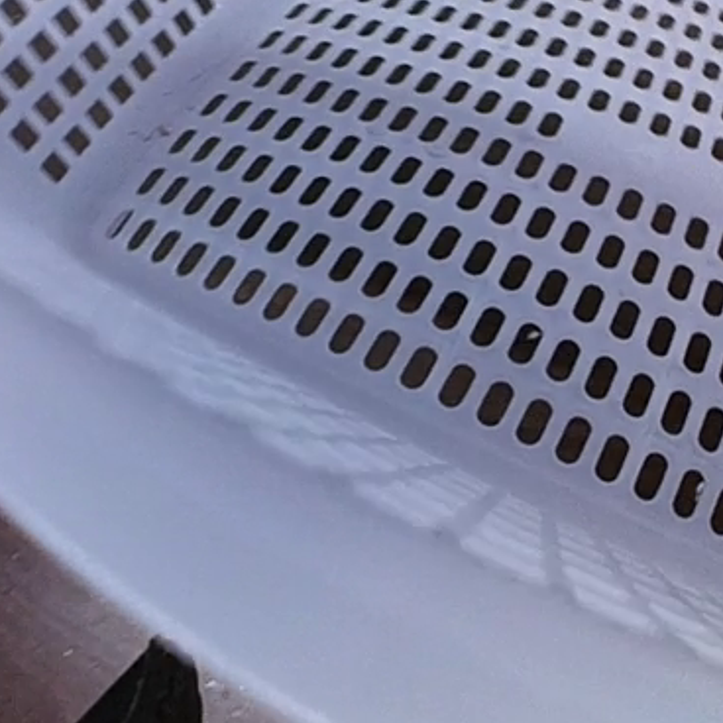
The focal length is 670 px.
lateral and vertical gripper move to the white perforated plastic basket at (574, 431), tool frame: 6.4 cm to the right; 2.3 cm down
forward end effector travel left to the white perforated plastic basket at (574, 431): 10.3 cm
